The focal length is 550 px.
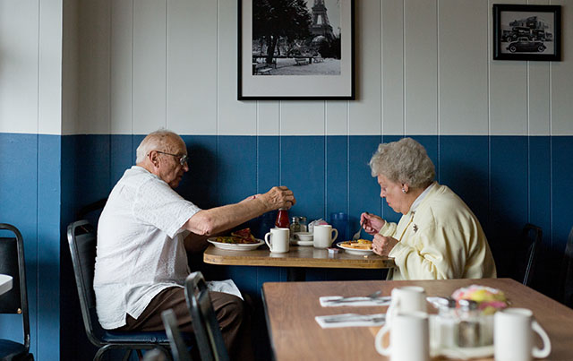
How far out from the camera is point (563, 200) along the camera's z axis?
329cm

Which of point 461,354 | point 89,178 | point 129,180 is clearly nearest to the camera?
point 461,354

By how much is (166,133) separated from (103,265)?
757 millimetres

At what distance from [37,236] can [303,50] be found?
1.74 m

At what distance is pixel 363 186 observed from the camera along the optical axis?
319 cm

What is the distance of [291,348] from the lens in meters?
1.31

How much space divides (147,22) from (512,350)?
266 cm

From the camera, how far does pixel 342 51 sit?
10.4 ft

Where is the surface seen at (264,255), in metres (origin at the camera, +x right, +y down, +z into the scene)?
(-0.10, 0.35, 2.58)

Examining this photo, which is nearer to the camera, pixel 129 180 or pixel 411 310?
pixel 411 310

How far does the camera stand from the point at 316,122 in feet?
10.4

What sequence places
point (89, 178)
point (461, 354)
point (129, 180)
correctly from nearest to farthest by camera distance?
point (461, 354), point (129, 180), point (89, 178)

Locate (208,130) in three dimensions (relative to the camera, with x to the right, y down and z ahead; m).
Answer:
(-0.45, -0.29, 3.15)

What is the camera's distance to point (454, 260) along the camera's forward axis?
7.53 ft

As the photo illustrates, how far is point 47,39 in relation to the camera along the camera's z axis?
2.79m

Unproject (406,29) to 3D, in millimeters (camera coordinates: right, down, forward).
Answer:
(704, -885, 3215)

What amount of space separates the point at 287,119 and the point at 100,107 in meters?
1.06

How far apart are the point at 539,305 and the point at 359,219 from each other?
5.03 feet

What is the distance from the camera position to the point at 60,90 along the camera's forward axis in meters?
2.79

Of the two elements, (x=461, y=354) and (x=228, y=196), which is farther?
(x=228, y=196)

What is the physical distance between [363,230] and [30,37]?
2.06 metres

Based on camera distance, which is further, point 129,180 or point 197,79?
point 197,79

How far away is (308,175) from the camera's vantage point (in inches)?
125
